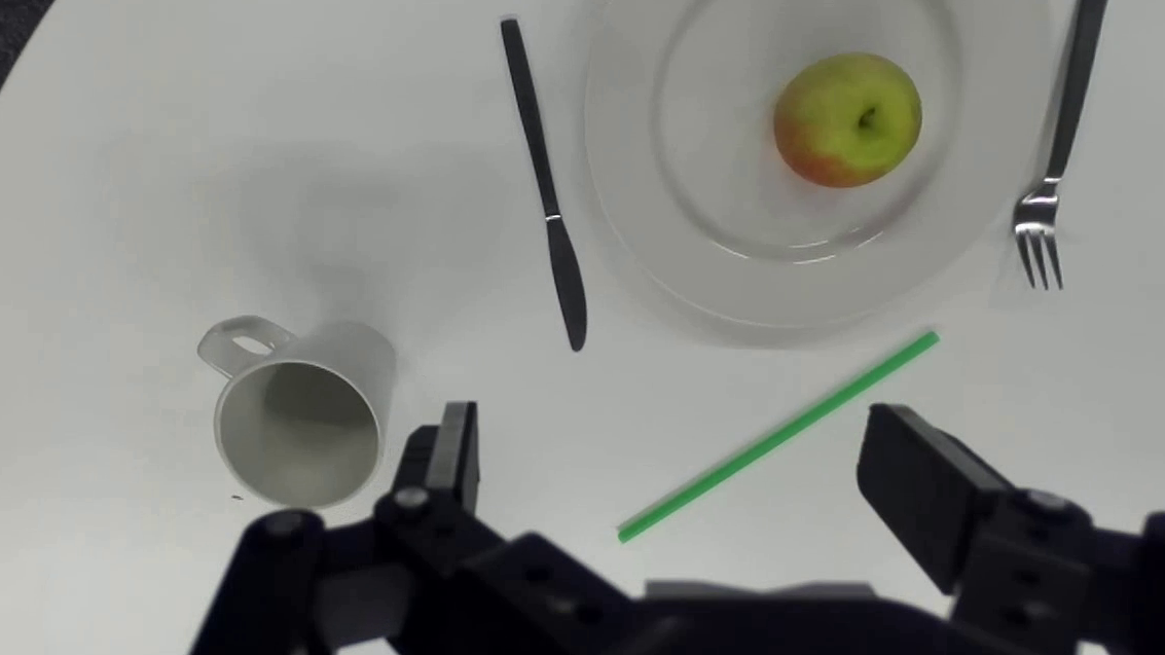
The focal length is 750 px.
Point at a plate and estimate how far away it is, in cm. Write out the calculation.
Location: (785, 295)
Edges: (586, 153), (1034, 153)
Apparent size = 1034 − 586 = 448 px
Actual size ≈ 25.4 cm
Distance from the camera = focal length × actual size / apparent size = 750 × 25.4 / 448 = 42.5 cm
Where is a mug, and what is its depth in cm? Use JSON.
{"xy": [311, 422], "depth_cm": 45.8}
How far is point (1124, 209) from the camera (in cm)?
44.8
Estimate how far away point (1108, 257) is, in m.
0.457
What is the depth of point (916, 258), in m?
0.444
